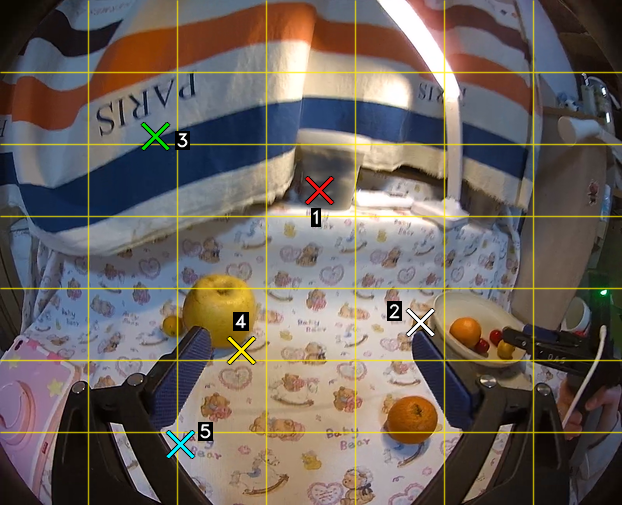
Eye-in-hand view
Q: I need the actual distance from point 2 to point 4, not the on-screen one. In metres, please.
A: Approximately 0.254 m.
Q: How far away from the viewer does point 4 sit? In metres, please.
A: Approximately 0.262 m.
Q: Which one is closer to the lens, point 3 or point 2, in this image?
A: Point 3.
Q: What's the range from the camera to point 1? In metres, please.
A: Approximately 0.311 m.
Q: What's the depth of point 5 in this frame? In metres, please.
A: Approximately 0.139 m.
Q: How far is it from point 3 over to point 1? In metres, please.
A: Approximately 0.218 m.
